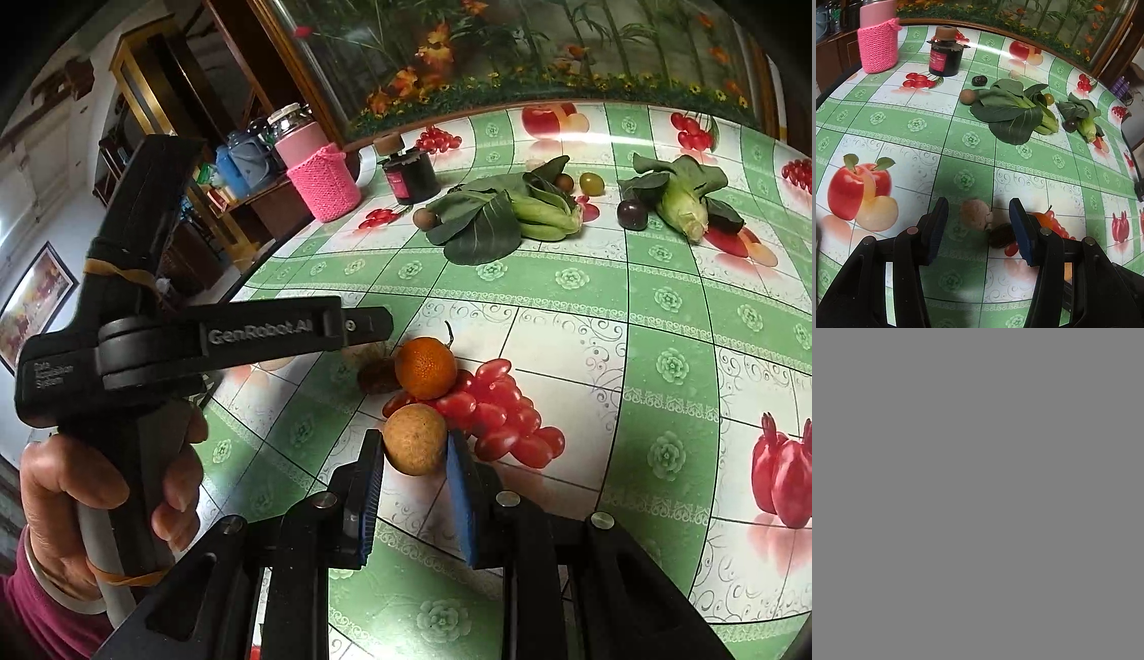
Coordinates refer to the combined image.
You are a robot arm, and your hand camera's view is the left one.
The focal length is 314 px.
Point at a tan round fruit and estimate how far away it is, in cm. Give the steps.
Position in the image: (415, 439)
Edge pixels: (410, 404), (421, 476)
Size in pixels = √((421 − 410)² + (476 − 404)²) = 73 px
Actual size ≈ 2.8 cm
Depth = focal length × actual size / size in pixels = 314 × 2.8 / 73 = 12.0 cm
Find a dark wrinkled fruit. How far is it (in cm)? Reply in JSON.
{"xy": [377, 378], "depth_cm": 17.3}
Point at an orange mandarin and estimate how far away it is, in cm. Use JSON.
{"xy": [425, 367], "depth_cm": 14.6}
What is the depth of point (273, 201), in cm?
130.0
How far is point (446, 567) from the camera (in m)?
0.109
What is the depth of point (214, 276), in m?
3.155
